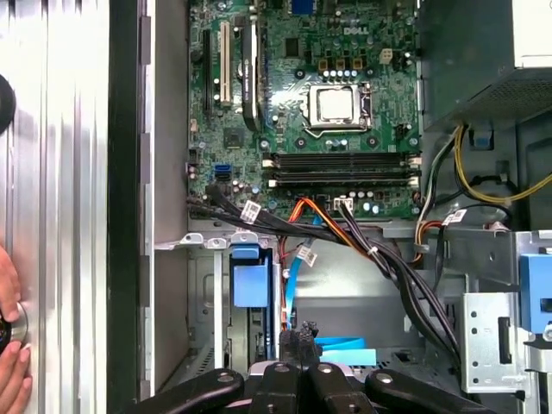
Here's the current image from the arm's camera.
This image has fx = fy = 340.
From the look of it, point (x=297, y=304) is 37.0 centimetres from the camera.
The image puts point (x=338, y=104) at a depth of 35.7 centimetres.
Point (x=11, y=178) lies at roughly 38.8 centimetres from the camera.
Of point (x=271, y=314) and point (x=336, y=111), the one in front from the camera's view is point (x=271, y=314).
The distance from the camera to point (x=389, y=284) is 36.9 centimetres.
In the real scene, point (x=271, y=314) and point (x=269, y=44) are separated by 28.5 centimetres, point to point.
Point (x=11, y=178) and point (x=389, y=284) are 44.4 centimetres apart.
